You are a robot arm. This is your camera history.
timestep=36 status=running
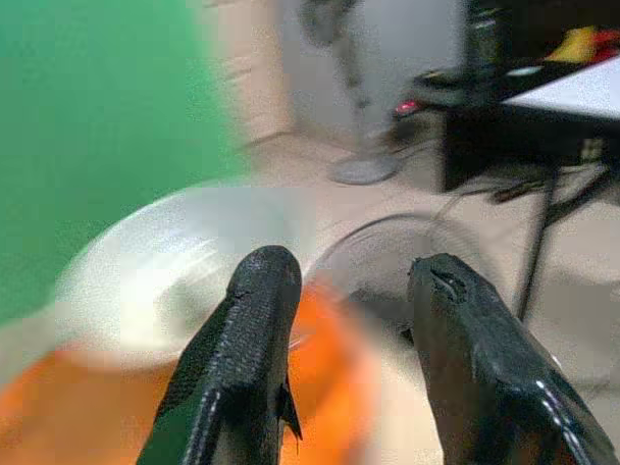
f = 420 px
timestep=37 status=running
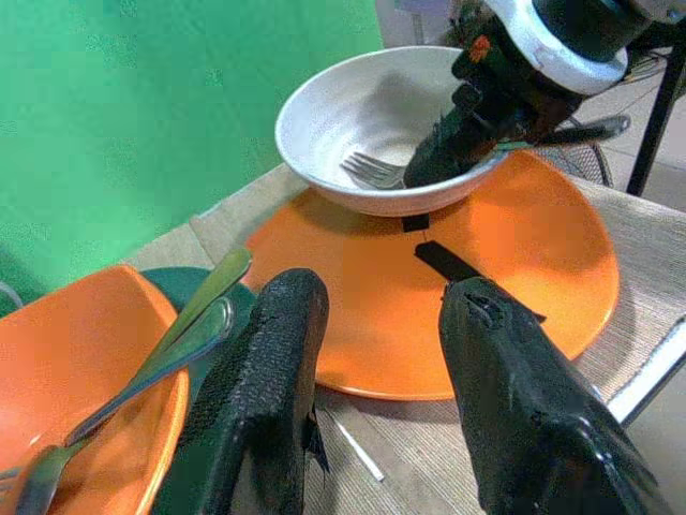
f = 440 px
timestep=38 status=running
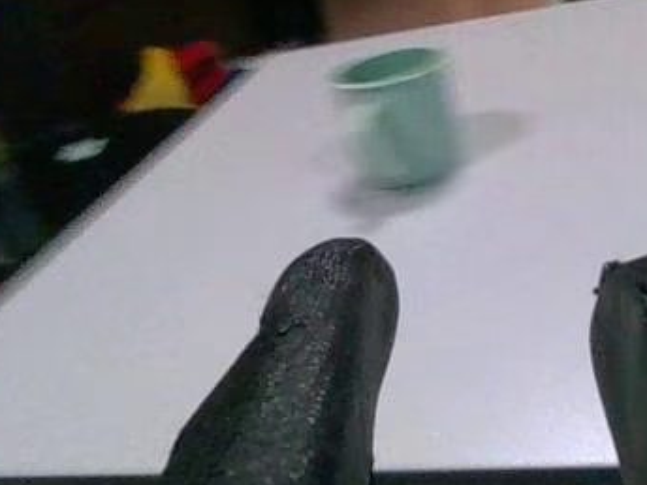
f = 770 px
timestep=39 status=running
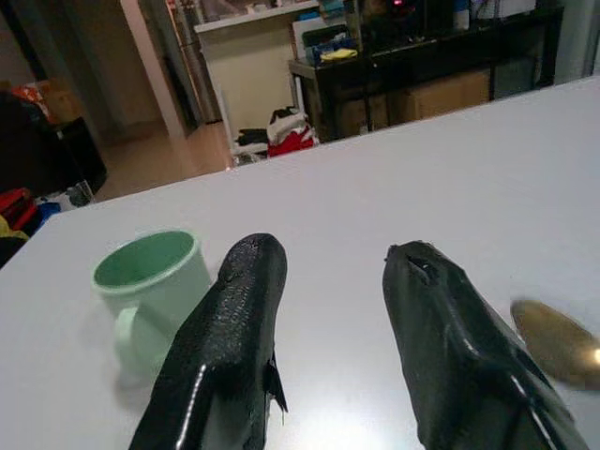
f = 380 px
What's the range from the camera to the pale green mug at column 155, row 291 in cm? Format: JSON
{"answer_cm": 26.4}
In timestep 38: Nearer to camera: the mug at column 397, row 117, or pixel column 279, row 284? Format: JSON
{"answer": "pixel column 279, row 284"}
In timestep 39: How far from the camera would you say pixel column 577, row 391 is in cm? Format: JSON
{"answer_cm": 22.0}
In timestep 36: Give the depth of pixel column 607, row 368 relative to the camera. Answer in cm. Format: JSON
{"answer_cm": 90.8}
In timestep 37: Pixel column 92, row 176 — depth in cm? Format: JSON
{"answer_cm": 33.2}
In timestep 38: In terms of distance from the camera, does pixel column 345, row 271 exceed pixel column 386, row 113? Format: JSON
{"answer": false}
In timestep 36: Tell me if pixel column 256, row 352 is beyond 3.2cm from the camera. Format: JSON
{"answer": true}
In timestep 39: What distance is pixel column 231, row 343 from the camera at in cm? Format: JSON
{"answer_cm": 6.0}
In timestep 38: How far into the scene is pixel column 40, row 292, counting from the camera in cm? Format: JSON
{"answer_cm": 54.9}
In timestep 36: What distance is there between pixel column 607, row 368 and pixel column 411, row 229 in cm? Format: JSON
{"answer_cm": 61.5}
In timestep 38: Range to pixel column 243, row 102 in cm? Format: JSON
{"answer_cm": 82.2}
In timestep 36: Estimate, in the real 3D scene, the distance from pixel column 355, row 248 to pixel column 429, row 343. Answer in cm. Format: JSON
{"answer_cm": 64.8}
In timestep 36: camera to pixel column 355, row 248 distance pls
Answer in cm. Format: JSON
{"answer_cm": 72.6}
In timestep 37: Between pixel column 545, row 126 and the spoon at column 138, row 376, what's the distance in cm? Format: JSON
{"answer_cm": 20.7}
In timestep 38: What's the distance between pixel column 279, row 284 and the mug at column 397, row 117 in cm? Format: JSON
{"answer_cm": 40.2}
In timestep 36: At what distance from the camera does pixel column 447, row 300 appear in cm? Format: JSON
{"answer_cm": 7.5}
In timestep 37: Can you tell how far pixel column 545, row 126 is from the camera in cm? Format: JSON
{"answer_cm": 19.7}
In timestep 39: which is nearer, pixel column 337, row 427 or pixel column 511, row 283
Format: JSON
{"answer": "pixel column 337, row 427"}
